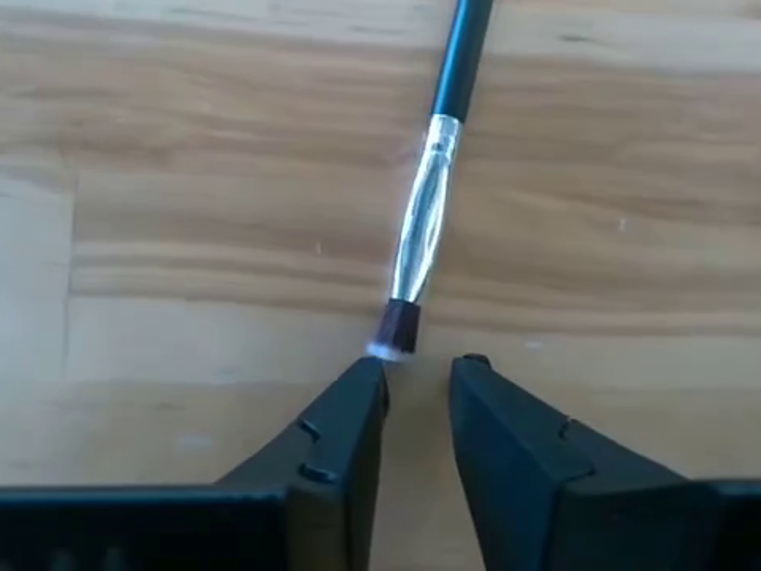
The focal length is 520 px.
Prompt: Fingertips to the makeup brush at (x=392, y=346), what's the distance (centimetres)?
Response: 0.9

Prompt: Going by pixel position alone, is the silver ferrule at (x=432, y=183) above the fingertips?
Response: yes

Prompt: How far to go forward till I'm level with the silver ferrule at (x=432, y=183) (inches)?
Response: 0.7

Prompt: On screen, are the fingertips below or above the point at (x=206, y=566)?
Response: above

